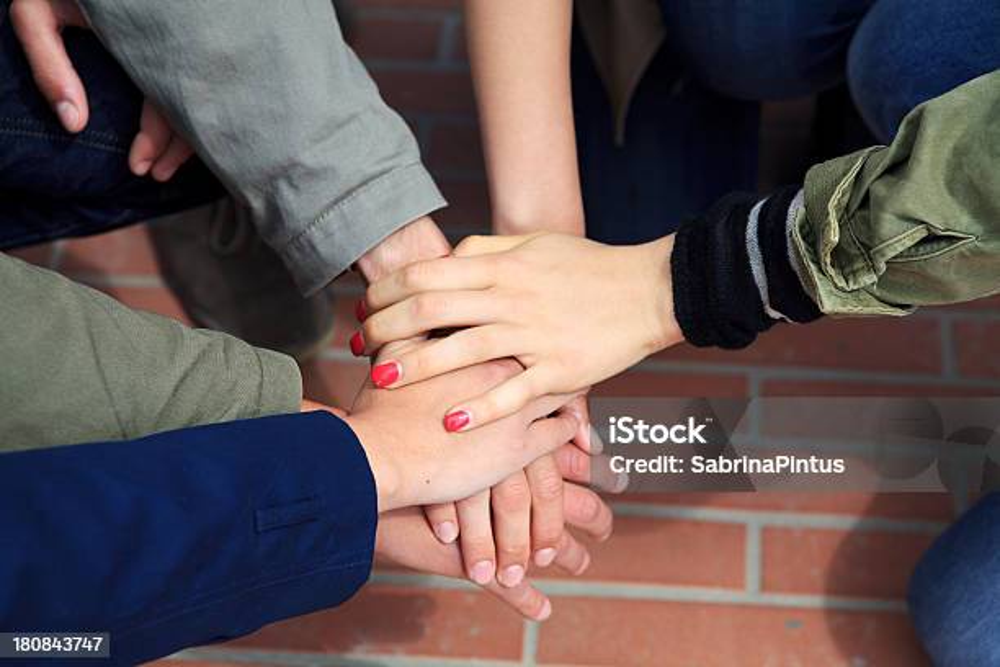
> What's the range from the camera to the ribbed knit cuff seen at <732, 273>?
110.1 cm
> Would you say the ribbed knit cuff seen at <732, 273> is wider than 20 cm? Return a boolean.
False
